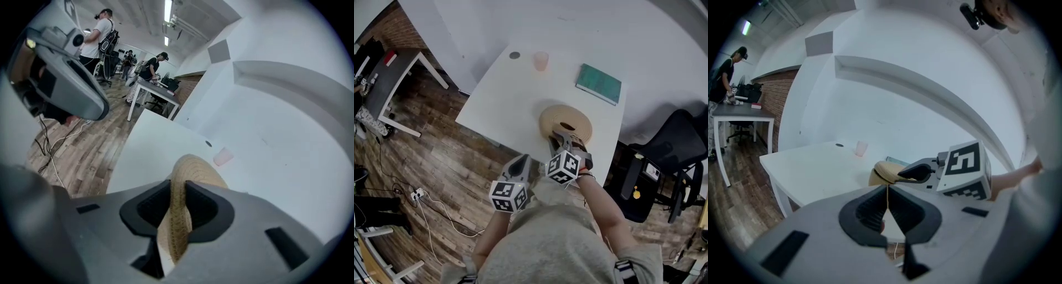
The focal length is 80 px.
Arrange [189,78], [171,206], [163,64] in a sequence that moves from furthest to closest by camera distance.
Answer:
[163,64]
[189,78]
[171,206]

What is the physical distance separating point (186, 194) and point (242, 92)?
848 millimetres

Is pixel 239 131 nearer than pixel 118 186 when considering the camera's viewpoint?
No

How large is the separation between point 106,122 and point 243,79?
1.911 m

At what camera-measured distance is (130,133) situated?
274mm

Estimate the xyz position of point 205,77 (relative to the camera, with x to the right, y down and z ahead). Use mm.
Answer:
(330, -732, 831)

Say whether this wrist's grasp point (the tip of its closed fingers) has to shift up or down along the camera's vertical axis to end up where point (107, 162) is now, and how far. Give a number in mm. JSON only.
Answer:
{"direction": "down", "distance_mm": 209}

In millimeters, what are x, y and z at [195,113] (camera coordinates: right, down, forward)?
(182, -268, 821)

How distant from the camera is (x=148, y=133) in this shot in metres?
0.335

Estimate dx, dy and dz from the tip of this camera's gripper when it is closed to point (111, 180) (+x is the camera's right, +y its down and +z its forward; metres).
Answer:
(-0.138, 0.039, 0.038)

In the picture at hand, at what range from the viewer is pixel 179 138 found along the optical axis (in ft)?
1.477

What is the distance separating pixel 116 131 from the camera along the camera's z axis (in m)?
1.130

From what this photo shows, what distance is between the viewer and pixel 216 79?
0.630m

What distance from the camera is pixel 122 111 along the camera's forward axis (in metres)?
1.569

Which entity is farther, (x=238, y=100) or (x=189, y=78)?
(x=189, y=78)

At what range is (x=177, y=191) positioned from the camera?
3.84 inches

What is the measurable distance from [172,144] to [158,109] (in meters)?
2.657

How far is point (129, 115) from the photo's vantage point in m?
1.410

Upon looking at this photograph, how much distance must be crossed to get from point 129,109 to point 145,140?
1936mm

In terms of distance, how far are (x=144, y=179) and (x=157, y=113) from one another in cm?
250.4

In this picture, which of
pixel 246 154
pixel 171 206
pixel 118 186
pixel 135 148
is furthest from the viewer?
pixel 246 154

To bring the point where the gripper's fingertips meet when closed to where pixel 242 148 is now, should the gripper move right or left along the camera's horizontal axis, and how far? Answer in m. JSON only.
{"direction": "right", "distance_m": 0.431}

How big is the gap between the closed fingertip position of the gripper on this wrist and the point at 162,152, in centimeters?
19.9

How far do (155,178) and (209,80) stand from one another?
3.161ft

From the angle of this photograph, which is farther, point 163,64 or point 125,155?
point 163,64

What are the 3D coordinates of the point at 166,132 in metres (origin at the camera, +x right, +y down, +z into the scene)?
(-0.056, -0.032, 0.418)

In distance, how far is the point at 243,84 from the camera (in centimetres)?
54.6
